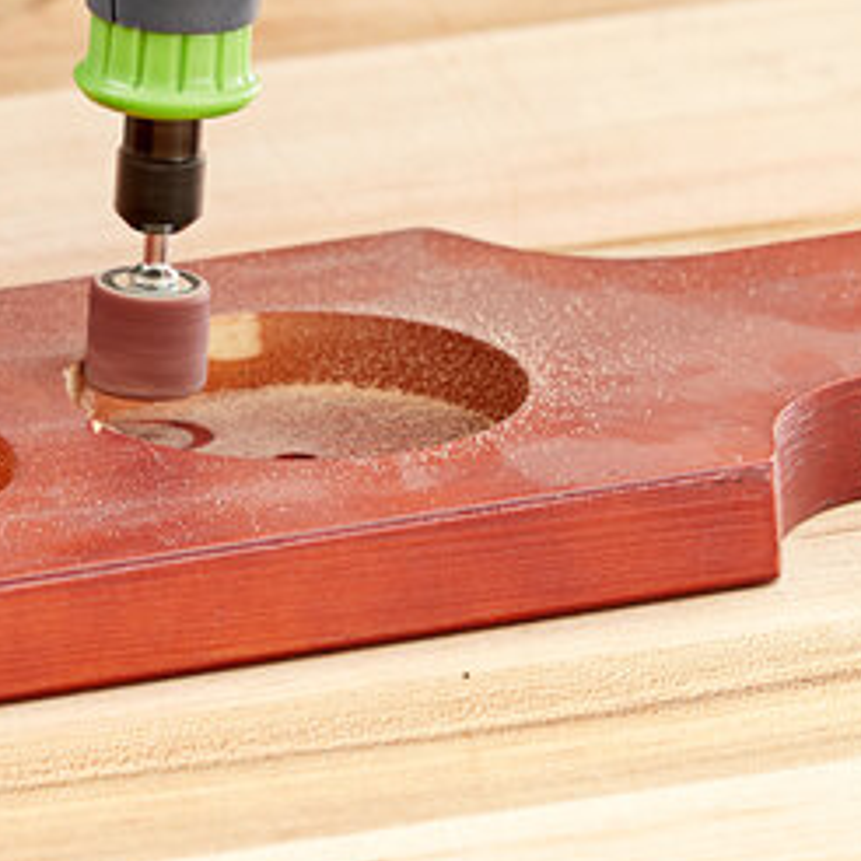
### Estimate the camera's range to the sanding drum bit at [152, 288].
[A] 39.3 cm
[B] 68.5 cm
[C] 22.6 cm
[B] 68.5 cm

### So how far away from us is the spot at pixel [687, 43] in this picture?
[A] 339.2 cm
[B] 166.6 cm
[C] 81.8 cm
[C] 81.8 cm

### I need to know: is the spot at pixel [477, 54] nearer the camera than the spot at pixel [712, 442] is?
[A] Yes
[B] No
[B] No

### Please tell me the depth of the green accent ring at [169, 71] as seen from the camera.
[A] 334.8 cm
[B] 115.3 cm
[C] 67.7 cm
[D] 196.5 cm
[C] 67.7 cm

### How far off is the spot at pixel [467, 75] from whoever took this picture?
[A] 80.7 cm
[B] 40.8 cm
[A] 80.7 cm

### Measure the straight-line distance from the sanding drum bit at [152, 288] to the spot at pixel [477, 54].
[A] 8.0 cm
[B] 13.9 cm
[B] 13.9 cm

